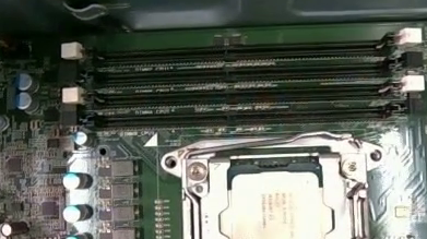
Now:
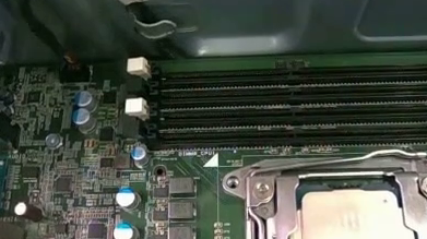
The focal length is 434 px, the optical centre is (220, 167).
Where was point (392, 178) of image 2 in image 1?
[317, 158]
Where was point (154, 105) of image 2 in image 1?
[90, 91]
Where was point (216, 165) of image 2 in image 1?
[156, 145]
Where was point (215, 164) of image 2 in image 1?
[155, 143]
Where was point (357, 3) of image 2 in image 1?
out of view
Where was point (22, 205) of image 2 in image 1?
out of view
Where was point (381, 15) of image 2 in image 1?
out of view
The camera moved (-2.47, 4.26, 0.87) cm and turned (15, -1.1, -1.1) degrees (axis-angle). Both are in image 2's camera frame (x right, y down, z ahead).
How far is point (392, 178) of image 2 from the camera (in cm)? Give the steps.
Match in image 1: (317, 158)
Lens distortion: small
Corrected for the turn = (317, 158) rotated by (-15, 1.1, 1.1) degrees = (328, 276)
Parallax in y = 276 − 178 = 98 px
Pixels from centre = 276 − 167 = 109 px
Depth = (focal length × move down − pixels from centre × move ahead) / parallax = (434 × 4.26 − 109 × 0.87) / 98 = (1848.84 − 94.83) / 98 = 1754.01 / 98 = 17.9 cm
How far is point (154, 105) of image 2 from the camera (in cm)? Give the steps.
Match in image 1: (90, 91)
Lens distortion: small
Corrected for the turn = (90, 91) rotated by (-15, 1.1, 1.1) degrees = (101, 203)
Parallax in y = 203 − 105 = 98 px
Pixels from centre = 203 − 167 = 36 px
Depth = (focal length × move down − pixels from centre × move ahead) / parallax = (434 × 4.26 − 36 × 0.87) / 98 = (1848.84 − 31.32) / 98 = 1817.52 / 98 = 18.5 cm
